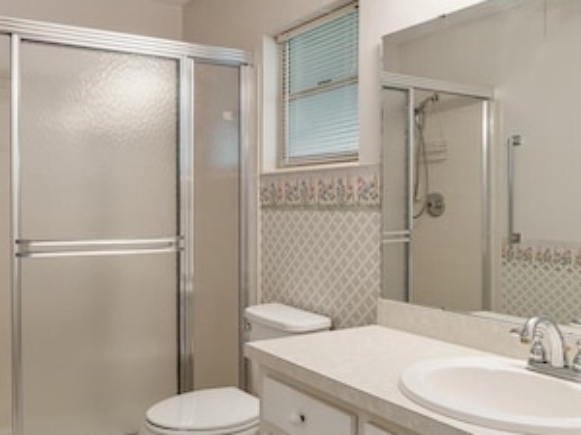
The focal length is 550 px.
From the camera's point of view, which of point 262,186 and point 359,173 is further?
point 262,186

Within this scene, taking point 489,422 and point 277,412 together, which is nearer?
point 489,422

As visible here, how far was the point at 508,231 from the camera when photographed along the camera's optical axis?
173cm

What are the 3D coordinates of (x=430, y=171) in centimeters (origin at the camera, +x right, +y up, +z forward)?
(45, 16, 195)

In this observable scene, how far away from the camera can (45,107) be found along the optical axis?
87.2 inches

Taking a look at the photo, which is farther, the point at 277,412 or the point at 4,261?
the point at 4,261

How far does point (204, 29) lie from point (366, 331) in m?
2.03

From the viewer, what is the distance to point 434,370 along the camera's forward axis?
149cm

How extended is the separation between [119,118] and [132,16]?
1.08 m

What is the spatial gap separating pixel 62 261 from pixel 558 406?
183 centimetres

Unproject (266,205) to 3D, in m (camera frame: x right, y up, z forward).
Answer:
(-0.13, 0.06, 2.71)

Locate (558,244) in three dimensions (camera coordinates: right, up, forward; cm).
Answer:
(70, -7, 162)

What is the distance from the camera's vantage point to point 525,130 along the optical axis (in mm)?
1675

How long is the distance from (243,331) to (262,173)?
795mm

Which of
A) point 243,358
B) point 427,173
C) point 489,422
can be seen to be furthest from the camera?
point 243,358

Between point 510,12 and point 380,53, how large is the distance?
49 centimetres

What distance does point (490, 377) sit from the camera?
1526mm

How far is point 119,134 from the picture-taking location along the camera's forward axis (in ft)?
7.88

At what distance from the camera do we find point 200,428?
76.5 inches

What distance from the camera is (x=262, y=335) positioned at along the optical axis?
96.5 inches

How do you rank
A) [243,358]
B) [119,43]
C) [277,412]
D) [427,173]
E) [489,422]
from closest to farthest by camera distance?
[489,422] → [277,412] → [427,173] → [119,43] → [243,358]

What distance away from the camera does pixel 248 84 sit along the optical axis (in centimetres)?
276

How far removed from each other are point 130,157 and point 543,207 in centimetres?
164
